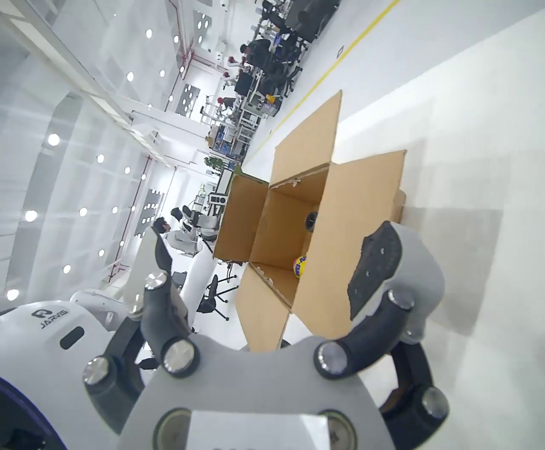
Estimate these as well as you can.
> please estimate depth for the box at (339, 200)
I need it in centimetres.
27.1 cm.
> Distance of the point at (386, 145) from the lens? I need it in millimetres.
424 mm.
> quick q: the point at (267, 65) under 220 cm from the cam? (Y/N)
N.
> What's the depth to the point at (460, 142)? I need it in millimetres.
282 mm.
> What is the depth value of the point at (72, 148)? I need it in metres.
3.988 m.
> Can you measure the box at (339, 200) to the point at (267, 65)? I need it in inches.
201.5 in.
